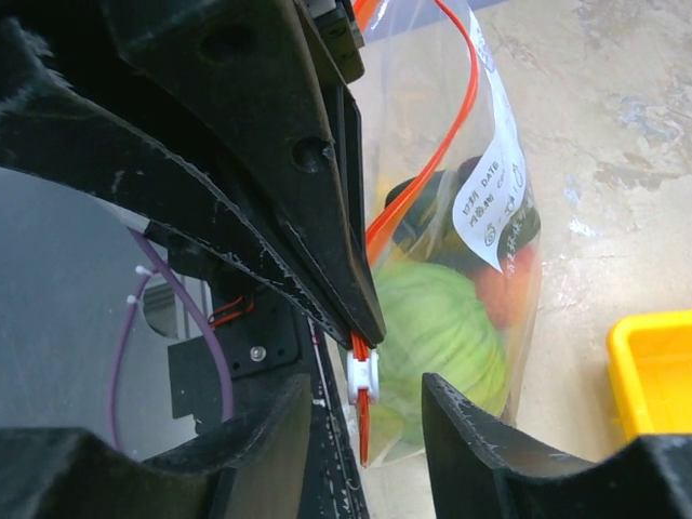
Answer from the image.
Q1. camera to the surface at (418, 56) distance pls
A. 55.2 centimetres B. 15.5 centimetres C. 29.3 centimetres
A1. A. 55.2 centimetres

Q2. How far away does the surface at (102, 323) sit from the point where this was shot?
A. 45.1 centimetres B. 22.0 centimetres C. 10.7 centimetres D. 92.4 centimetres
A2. A. 45.1 centimetres

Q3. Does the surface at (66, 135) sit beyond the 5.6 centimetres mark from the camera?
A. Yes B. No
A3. A. Yes

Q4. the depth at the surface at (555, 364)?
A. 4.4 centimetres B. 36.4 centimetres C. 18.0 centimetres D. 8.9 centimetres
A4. B. 36.4 centimetres

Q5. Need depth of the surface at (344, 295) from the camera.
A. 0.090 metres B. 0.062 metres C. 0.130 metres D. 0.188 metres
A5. C. 0.130 metres

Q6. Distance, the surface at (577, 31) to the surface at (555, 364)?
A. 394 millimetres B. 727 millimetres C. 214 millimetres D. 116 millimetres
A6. A. 394 millimetres

